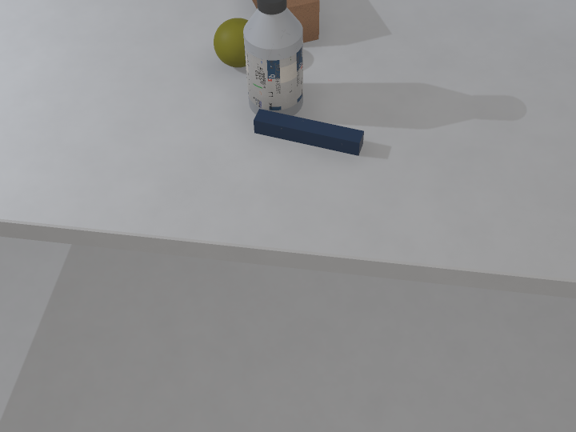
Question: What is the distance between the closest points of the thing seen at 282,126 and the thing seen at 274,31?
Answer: about 0.6 cm

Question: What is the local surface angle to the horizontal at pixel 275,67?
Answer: about 90 degrees

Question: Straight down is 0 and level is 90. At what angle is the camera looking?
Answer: about 39 degrees

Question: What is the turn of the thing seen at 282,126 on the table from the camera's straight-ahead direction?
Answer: about 71 degrees

